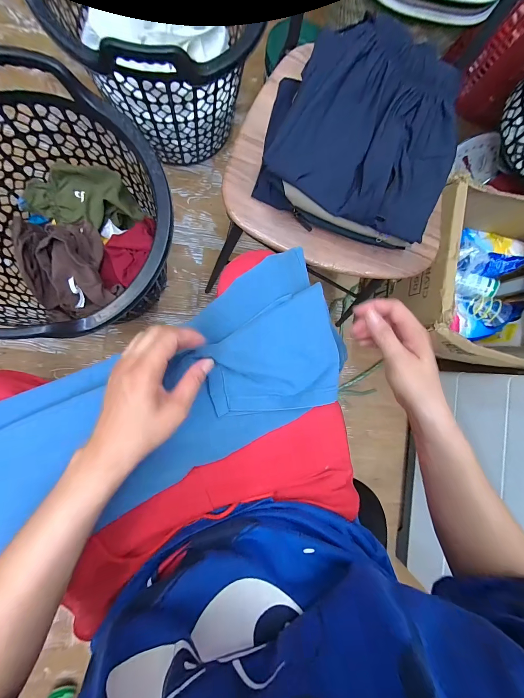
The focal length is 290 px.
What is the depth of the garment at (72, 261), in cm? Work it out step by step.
Endpoints: (13, 219), (114, 299)
Physical size ≈ 28.7 cm
Size in the image = sqrt((114 - 13)^2 + (299 - 219)^2) = 129 px
Depth = focal length * physical size / size in the image = 290 * 28.7 / 129 = 64.5 cm
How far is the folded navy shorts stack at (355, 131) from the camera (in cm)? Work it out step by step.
Endpoints: (398, 21), (329, 230)
Physical size ≈ 32.8 cm
Size in the image = sqrt((398 - 329)^2 + (230 - 21)^2) = 220 px
Depth = focal length * physical size / size in the image = 290 * 32.8 / 220 = 43.2 cm
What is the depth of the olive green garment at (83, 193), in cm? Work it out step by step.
Endpoints: (23, 191), (144, 216)
Physical size ≈ 29.2 cm
Size in the image = sqrt((144 - 23)^2 + (216 - 191)^2) = 124 px
Depth = focal length * physical size / size in the image = 290 * 29.2 / 124 = 68.3 cm
